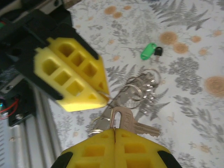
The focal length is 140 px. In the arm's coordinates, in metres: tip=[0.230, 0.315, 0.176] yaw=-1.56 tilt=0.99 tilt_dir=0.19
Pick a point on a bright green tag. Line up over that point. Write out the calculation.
Bright green tag: pixel (148, 51)
Going straight down, the gripper lands at: (138, 151)
Gap right in the picture: about 0.045 m
Gap up in the picture: about 0.202 m
Picture right, in the arm's axes = (cos(yaw), sin(yaw)) = (cos(-1.56), sin(-1.56)) = (0.011, -1.000)
Picture up, in the arm's axes = (-sin(yaw), cos(yaw)) = (1.000, 0.011)
Move = gap right * picture right + gap up * picture up = 0.045 * (0.011, -1.000) + 0.202 * (1.000, 0.011) = (0.202, -0.043) m
New position = tip + move = (0.230, 0.315) + (0.202, -0.043) = (0.432, 0.272) m
Length of the move = sqrt(0.202^2 + (-0.043)^2) = 0.207 m
Lined up before moving (within 0.02 m)? 0.207 >= 0.02, so no
